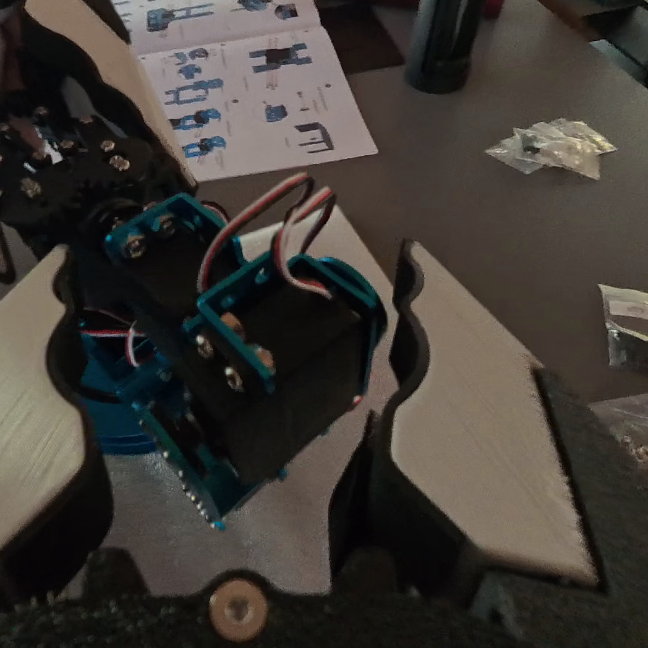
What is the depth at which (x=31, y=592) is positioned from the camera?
0.062 metres

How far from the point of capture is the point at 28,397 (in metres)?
0.075

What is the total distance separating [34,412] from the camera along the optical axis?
74mm

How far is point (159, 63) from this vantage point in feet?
1.554

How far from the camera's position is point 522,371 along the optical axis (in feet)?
0.311

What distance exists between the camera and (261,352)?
10.5cm

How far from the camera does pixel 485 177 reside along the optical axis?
0.405m

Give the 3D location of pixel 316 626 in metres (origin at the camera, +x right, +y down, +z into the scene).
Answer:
(-0.002, 0.030, 0.053)

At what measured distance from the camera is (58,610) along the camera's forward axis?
0.050 m

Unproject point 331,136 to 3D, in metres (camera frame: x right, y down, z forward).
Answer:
(0.002, -0.165, 0.427)

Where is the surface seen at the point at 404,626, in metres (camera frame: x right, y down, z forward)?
(0.007, 0.030, 0.054)

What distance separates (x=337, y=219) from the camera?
37.0cm
